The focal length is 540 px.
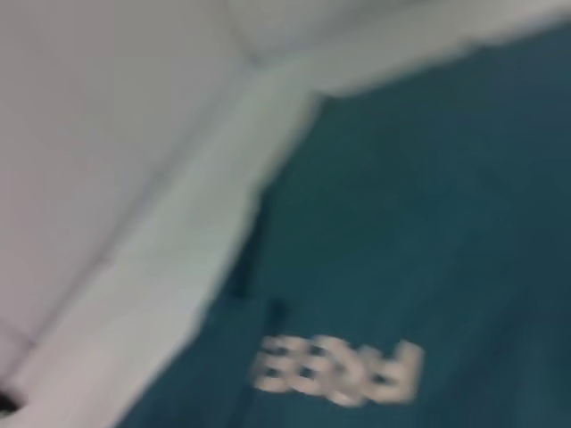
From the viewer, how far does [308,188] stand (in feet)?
2.15

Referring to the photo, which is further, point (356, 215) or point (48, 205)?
point (48, 205)

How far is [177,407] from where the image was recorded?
52.5cm

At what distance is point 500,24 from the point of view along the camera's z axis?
651 millimetres

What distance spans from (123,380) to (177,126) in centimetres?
66.3

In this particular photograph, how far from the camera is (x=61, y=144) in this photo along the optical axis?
0.99 m

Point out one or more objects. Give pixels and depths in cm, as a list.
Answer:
- lettering [339, 367]: 43.1 cm

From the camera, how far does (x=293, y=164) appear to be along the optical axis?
0.72 meters

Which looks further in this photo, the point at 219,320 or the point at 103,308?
the point at 103,308

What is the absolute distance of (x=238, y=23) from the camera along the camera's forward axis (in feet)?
3.98

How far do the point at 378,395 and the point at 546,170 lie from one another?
224mm

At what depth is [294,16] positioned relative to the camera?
113.8cm

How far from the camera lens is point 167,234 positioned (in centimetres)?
83.1

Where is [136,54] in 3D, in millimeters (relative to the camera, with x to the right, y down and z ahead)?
(-314, -331, 1114)

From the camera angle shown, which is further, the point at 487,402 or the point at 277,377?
the point at 277,377

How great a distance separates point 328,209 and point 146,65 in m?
0.70

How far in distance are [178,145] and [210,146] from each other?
0.474 ft

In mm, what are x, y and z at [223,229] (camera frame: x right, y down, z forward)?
(-90, 18, 726)
